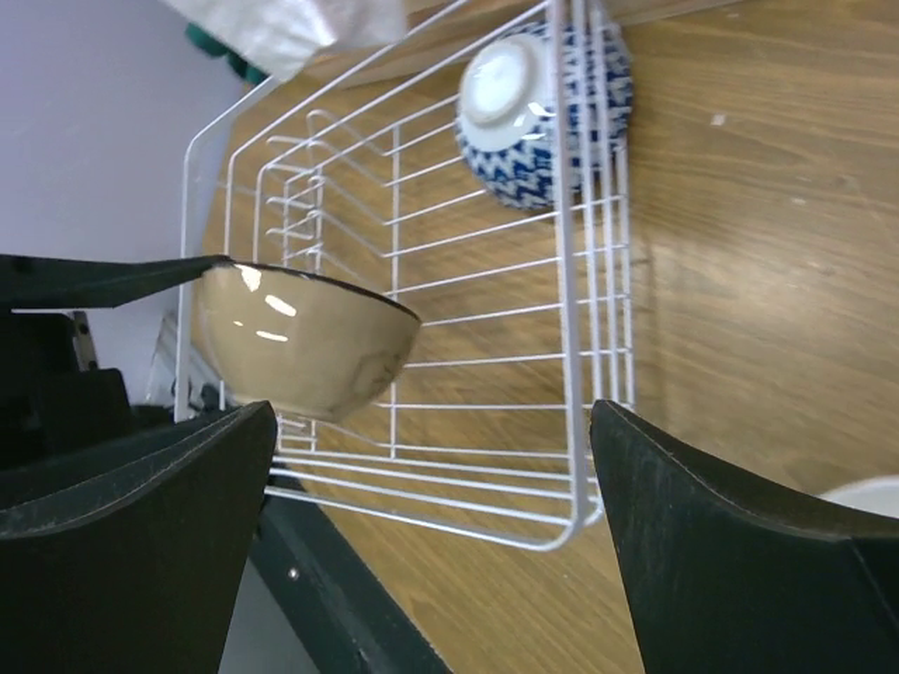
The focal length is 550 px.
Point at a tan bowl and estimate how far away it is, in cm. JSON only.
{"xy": [313, 344], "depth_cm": 24.2}
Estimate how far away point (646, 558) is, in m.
0.106
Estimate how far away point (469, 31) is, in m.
0.383
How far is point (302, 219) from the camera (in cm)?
58.5
